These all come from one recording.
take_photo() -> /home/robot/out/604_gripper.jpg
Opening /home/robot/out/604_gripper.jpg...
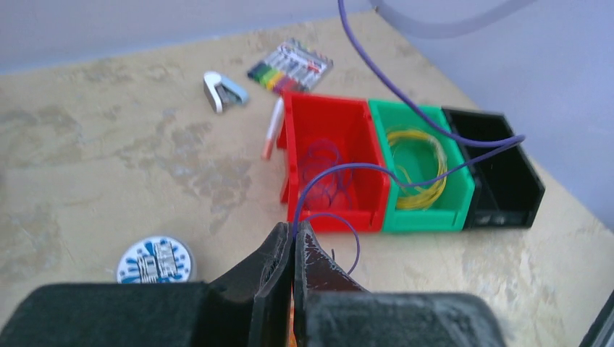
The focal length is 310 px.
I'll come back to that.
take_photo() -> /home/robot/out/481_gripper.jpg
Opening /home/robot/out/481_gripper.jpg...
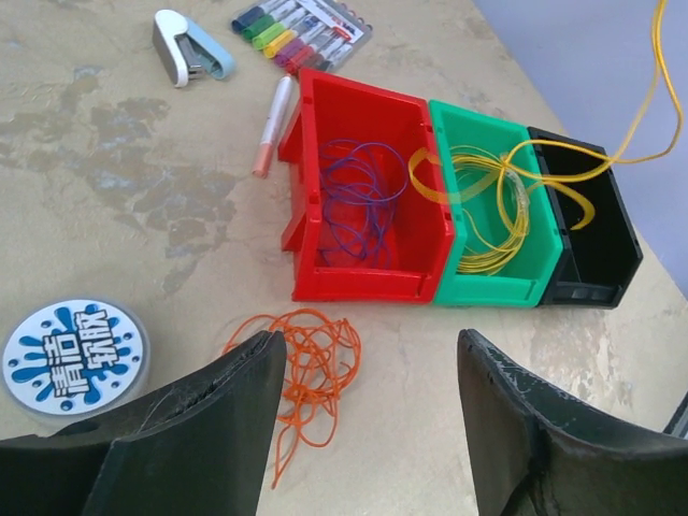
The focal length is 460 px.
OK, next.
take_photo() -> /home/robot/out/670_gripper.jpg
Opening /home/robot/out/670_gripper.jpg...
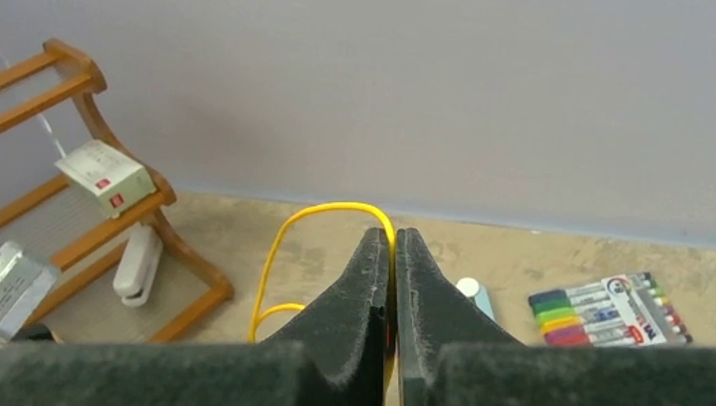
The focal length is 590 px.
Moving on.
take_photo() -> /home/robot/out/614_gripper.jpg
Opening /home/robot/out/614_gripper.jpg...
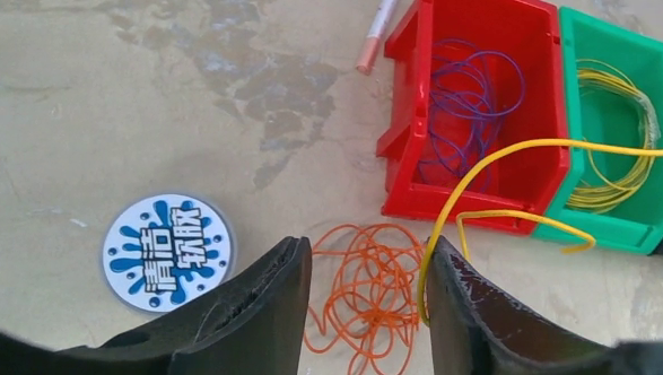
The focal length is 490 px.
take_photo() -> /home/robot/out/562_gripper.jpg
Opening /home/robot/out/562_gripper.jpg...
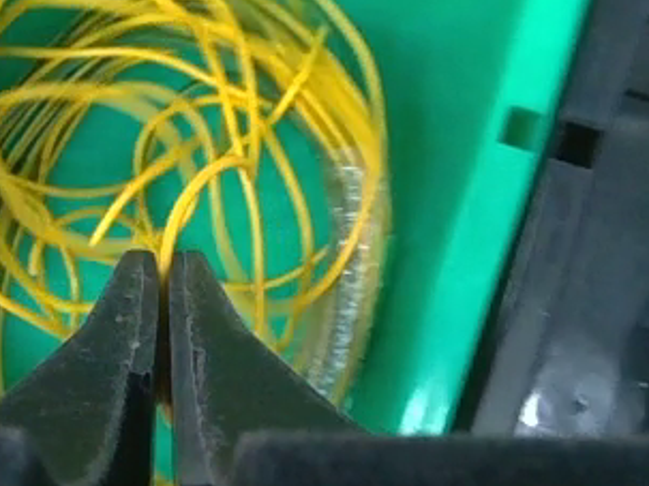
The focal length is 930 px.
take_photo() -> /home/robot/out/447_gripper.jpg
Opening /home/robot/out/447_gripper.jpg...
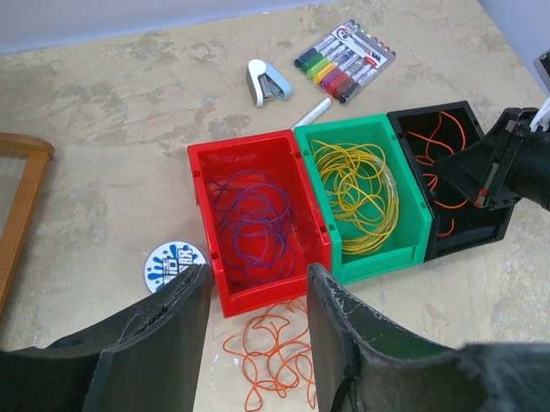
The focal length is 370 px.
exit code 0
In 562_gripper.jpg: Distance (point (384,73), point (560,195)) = 2 inches
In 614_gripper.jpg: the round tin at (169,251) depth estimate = 10 inches
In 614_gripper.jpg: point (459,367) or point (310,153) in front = point (459,367)
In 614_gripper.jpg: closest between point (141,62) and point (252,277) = point (252,277)
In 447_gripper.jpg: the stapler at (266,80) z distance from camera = 20 inches
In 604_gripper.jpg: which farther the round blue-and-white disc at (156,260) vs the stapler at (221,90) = the stapler
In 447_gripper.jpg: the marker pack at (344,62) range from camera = 22 inches
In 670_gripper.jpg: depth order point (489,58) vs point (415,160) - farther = point (415,160)
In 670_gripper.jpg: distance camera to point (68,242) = 25 inches
